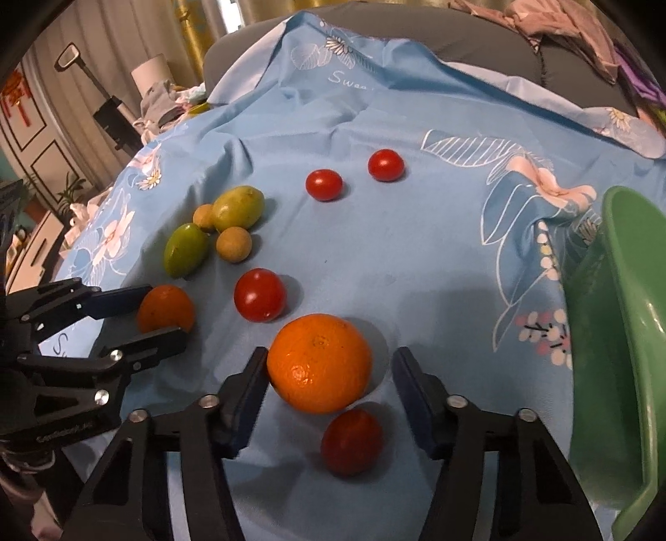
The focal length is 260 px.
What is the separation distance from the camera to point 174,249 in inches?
6.39

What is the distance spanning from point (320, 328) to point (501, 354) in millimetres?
95

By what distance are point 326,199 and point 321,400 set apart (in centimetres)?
14.9

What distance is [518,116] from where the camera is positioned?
25.5 centimetres

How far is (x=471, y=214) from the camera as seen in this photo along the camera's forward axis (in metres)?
0.169

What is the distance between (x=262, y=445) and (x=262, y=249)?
130 mm

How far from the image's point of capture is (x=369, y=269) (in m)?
0.159

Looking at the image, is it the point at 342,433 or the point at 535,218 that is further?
the point at 535,218

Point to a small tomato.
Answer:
(352, 441)

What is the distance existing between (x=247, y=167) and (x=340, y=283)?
0.174 m

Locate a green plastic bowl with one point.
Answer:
[624, 333]

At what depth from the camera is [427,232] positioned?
0.167 metres

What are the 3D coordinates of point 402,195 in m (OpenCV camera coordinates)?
(0.056, -0.071, 0.189)

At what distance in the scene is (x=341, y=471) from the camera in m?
0.088

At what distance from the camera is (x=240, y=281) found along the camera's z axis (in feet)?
0.459

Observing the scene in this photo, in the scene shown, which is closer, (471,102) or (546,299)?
(546,299)

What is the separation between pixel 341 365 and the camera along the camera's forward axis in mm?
95

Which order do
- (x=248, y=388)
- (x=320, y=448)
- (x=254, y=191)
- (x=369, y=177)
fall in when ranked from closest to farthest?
(x=248, y=388)
(x=320, y=448)
(x=254, y=191)
(x=369, y=177)

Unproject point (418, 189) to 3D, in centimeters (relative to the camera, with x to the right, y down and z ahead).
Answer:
(7.1, -7.9, 19.1)
